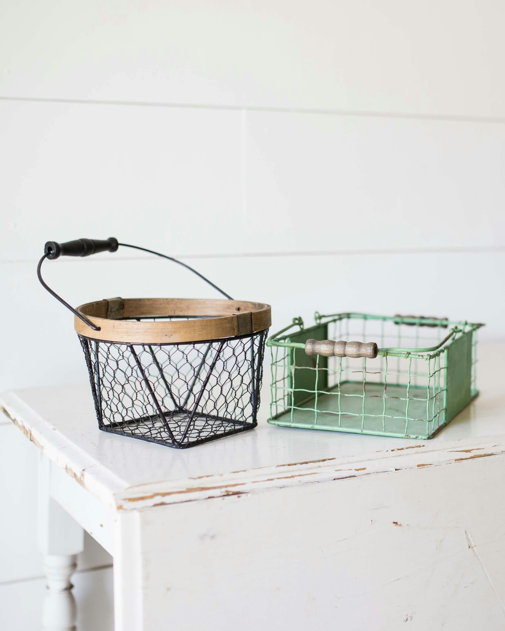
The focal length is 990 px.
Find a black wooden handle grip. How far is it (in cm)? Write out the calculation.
Position in the image: (80, 247)
Edge pixels: (44, 250), (118, 244)
Size in pixels = sqrt((118 - 44)^2 + (250 - 244)^2) = 74 px
Actual size: about 8.7 cm
Depth = focal length * actual size / size in pixels = 990 * 8.7 / 74 = 116.4 cm
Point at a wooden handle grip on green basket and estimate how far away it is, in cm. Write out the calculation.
Position in the image: (341, 348)
Edge pixels: (305, 346), (377, 350)
Size in pixels = sqrt((377 - 305)^2 + (350 - 346)^2) = 72 px
Actual size: about 8.0 cm
Depth = focal length * actual size / size in pixels = 990 * 8.0 / 72 = 110.0 cm
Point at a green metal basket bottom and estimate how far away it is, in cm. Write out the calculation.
Position in the image: (370, 413)
Edge pixels: (268, 421), (476, 394)
Size in pixels = sqrt((476 - 268)^2 + (421 - 394)^2) = 210 px
Actual size: about 25.6 cm
Depth = focal length * actual size / size in pixels = 990 * 25.6 / 210 = 120.7 cm
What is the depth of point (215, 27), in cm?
154.3
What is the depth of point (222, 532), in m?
1.005
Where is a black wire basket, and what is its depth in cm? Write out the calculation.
Position in the image: (170, 360)
Edge pixels: (37, 273), (257, 411)
Size in pixels = sqrt((257 - 37)^2 + (411 - 273)^2) = 260 px
Actual size: about 31.5 cm
Depth = focal length * actual size / size in pixels = 990 * 31.5 / 260 = 119.9 cm
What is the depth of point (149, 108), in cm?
151.5
